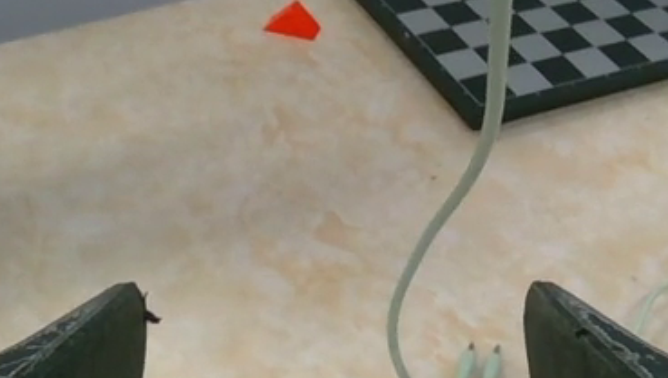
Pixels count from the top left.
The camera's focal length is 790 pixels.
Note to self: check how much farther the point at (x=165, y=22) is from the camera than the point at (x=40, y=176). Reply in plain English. Depth-wise, the point at (x=165, y=22) exceeds the point at (x=40, y=176) by 15.2 cm.
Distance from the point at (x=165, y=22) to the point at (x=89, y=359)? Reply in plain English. The distance separating the point at (x=89, y=359) and the point at (x=165, y=22) is roughly 63.3 cm.
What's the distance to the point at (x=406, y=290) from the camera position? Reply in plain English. The distance between the lens and the point at (x=406, y=290) is 49.3 cm.
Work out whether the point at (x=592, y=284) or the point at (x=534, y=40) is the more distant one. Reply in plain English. Of the point at (x=592, y=284) and the point at (x=534, y=40), the one sitting further away is the point at (x=534, y=40).
